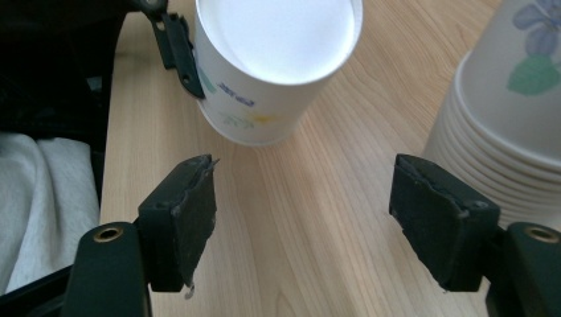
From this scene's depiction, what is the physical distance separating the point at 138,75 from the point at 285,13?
27.1 cm

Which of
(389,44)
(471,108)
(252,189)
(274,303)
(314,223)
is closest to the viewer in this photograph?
(471,108)

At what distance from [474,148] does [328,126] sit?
0.431 ft

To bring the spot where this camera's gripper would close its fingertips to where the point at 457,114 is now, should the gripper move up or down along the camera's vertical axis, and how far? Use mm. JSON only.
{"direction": "up", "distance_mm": 24}

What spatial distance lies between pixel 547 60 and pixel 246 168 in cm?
18.5

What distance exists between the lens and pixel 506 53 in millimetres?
88

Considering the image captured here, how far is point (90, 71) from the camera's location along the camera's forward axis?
373 mm

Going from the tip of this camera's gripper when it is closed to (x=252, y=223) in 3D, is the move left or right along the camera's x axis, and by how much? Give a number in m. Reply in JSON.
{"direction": "left", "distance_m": 0.029}

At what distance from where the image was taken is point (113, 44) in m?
0.360

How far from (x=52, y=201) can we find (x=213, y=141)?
14.8 centimetres

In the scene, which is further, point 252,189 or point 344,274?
point 252,189

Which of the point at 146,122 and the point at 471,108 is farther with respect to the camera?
the point at 146,122

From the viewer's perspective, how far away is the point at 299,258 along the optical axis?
0.608 feet

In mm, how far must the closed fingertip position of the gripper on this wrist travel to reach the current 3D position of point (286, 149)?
120

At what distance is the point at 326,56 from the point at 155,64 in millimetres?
278

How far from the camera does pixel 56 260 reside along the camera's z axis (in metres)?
0.207

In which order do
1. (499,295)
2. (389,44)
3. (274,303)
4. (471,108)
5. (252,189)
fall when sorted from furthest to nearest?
(389,44) > (252,189) > (274,303) > (471,108) > (499,295)

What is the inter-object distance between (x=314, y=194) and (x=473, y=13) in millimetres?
238

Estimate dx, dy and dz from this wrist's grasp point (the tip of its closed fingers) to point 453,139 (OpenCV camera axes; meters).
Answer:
(0.065, -0.015, 0.010)

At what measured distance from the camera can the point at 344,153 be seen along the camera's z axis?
0.720 ft

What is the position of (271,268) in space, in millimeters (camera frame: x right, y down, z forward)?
(-5, 71, 185)

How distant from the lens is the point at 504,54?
3.48 inches

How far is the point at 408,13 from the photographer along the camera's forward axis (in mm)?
290

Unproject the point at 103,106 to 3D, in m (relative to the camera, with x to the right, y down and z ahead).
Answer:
(-0.225, -0.066, 0.365)

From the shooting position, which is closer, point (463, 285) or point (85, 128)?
point (463, 285)

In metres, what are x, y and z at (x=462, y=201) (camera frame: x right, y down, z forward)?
(0.044, 0.010, 0.068)

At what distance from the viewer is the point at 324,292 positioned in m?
0.172
